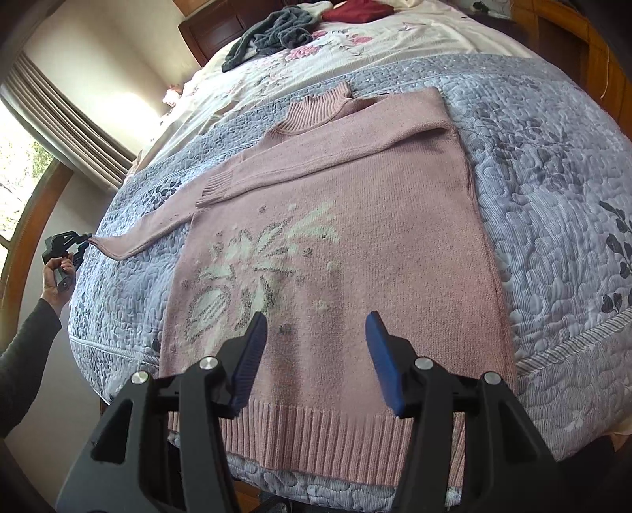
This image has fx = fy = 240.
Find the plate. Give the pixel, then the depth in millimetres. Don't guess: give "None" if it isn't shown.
None
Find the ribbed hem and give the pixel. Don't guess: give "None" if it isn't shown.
<339, 434>
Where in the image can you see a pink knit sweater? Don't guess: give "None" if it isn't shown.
<355, 220>
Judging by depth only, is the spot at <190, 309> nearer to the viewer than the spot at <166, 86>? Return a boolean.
True
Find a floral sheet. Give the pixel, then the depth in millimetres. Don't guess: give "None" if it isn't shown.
<324, 51>, 635 mm
